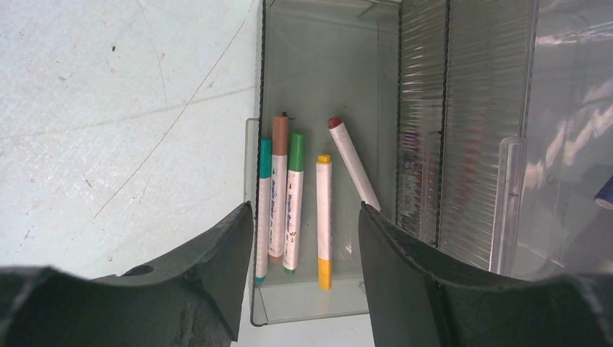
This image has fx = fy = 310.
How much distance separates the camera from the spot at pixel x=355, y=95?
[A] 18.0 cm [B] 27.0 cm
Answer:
[B]
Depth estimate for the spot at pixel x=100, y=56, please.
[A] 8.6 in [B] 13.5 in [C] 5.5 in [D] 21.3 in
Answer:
[A]
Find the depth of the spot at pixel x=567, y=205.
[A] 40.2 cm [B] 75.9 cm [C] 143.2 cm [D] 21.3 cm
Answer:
[D]
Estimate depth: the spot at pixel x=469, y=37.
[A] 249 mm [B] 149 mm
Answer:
[B]
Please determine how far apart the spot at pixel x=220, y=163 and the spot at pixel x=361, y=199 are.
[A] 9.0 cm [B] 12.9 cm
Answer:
[B]
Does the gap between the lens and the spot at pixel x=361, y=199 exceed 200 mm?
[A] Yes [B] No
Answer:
[A]
